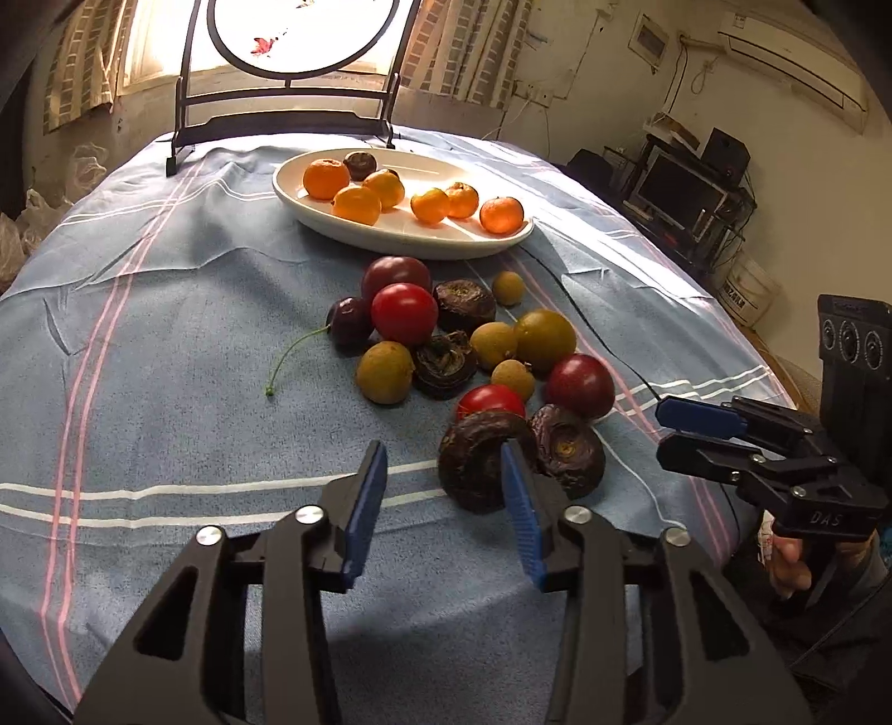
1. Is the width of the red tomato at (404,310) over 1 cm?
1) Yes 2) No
1
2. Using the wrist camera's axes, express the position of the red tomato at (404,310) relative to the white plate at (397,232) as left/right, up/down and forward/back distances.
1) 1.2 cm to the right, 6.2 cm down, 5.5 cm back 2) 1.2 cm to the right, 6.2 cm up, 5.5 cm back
1
